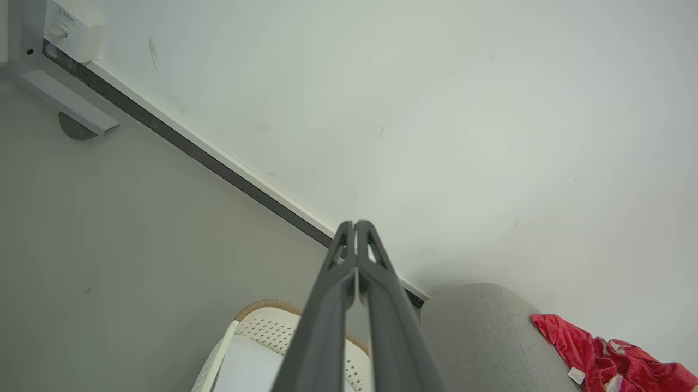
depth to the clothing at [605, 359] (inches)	19.9
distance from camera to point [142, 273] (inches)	18.1
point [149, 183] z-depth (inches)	22.2
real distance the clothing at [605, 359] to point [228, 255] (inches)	32.1
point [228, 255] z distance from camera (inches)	23.3
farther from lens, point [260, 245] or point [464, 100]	point [260, 245]
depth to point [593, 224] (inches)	26.3
